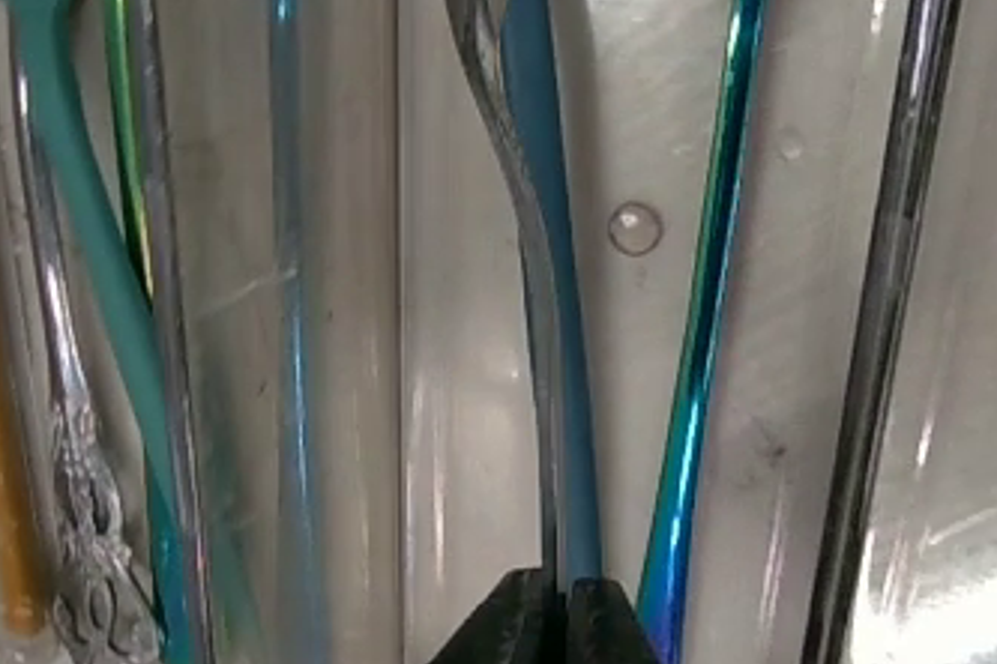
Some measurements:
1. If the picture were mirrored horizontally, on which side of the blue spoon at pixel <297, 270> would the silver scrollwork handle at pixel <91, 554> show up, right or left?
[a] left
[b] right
b
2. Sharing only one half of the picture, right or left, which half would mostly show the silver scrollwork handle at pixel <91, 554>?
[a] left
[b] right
a
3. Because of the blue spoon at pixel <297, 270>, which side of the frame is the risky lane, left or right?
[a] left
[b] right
a
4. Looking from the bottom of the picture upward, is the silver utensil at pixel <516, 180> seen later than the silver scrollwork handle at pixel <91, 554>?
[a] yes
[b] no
a
